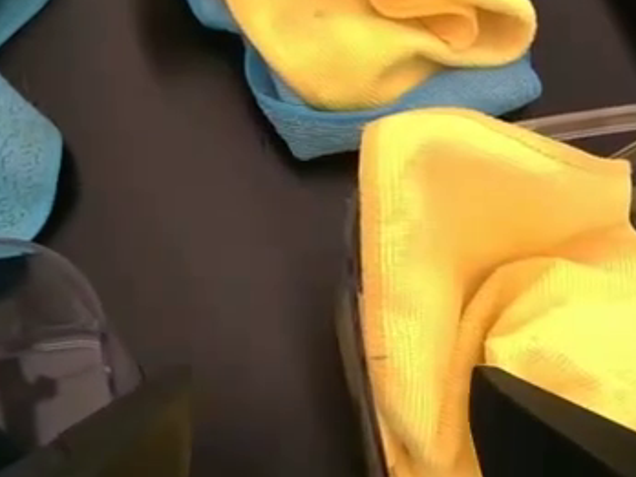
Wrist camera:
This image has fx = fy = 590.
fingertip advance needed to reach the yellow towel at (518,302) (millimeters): 90
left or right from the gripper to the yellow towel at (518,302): right
